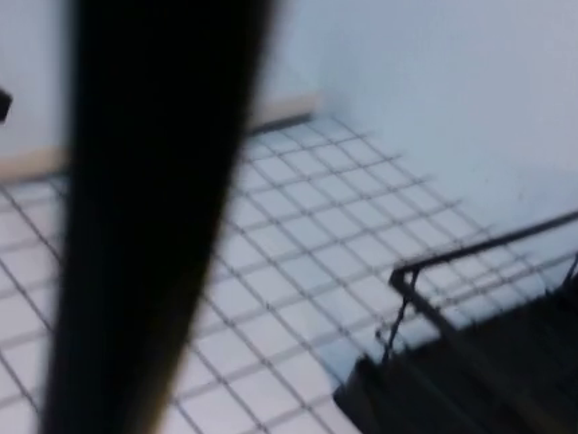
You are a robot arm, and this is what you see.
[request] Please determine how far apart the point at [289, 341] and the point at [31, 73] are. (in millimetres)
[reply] 384
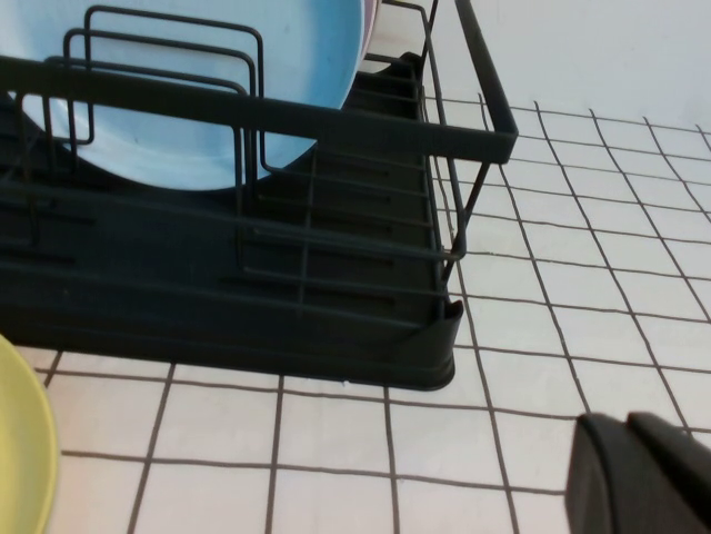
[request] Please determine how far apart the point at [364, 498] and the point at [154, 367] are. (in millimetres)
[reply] 115
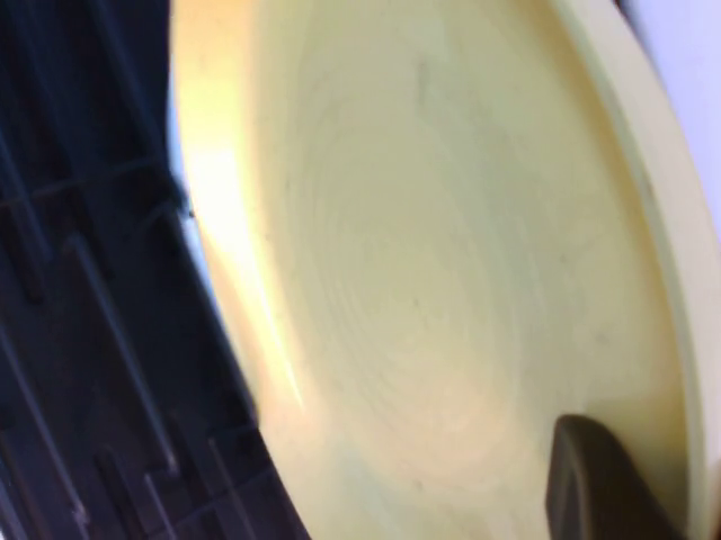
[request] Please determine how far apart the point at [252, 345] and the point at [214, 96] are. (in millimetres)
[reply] 96
